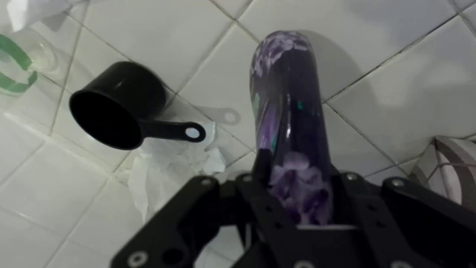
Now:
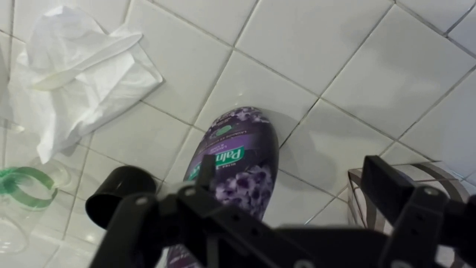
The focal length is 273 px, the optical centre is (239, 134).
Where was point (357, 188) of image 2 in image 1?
[445, 163]
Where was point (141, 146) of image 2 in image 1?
[155, 37]
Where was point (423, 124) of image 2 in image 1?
out of view
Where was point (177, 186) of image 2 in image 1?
[193, 105]
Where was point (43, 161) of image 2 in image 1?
[15, 28]
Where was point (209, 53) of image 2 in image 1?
out of view
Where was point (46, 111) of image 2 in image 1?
out of view
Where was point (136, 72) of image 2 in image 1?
out of view
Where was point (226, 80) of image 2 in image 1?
out of view
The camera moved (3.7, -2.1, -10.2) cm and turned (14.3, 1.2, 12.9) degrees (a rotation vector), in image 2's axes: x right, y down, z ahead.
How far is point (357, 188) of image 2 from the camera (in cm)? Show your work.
Match in image 1: (445, 163)
Lens distortion: small
Corrected for the turn = (445, 163) rotated by (-14.3, -1.2, -12.9) degrees = (453, 185)
Shift in x = 453 - 357 = 96 px
Pixels from centre = 453 - 239 = 214 px
Depth = (focal length · move right - pixels from centre · move ahead) / shift = (273 · 3.7 - 214 · (-10.2)) / 96 = (1010.1 - (-2182.8)) / 96 = 3192.9 / 96 = 33.3 cm
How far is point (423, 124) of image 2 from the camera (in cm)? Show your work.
Match in image 1: out of view, so can't triangulate
Depth ≈ 31.6 cm
